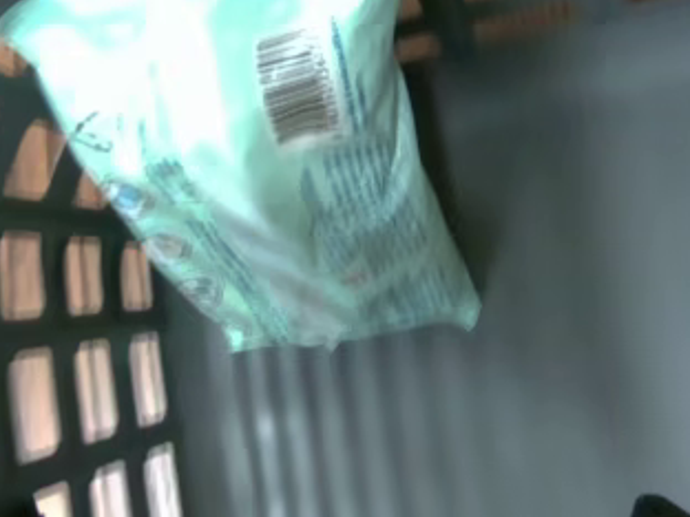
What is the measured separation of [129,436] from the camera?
209mm

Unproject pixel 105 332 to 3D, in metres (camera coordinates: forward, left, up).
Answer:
(0.205, 0.069, -0.022)

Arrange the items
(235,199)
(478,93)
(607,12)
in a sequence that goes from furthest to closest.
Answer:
(478,93) > (607,12) > (235,199)

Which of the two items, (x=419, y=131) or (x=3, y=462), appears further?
(x=419, y=131)

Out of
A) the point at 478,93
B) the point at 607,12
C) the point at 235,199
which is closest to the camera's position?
the point at 235,199

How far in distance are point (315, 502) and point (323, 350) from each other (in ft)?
0.162

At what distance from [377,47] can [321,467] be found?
0.137 metres

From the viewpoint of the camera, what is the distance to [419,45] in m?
0.196

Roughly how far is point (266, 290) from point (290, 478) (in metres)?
0.075

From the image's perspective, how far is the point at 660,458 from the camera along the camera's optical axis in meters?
0.199

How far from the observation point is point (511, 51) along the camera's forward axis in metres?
0.204

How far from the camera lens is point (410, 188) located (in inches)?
6.96

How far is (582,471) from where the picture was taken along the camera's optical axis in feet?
0.671

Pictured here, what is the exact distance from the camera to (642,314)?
20.1cm

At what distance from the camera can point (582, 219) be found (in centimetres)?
20.6

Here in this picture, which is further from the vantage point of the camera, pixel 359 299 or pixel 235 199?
pixel 359 299

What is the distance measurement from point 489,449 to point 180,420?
0.322ft

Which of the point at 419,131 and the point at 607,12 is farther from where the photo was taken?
the point at 419,131

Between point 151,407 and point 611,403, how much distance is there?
0.136m

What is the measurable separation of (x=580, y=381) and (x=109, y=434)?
13.5 cm

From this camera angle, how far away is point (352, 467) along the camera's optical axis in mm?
225

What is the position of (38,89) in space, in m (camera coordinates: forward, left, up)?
(0.166, 0.071, 0.039)

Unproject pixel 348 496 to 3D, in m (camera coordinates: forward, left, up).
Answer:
(0.225, -0.001, -0.075)
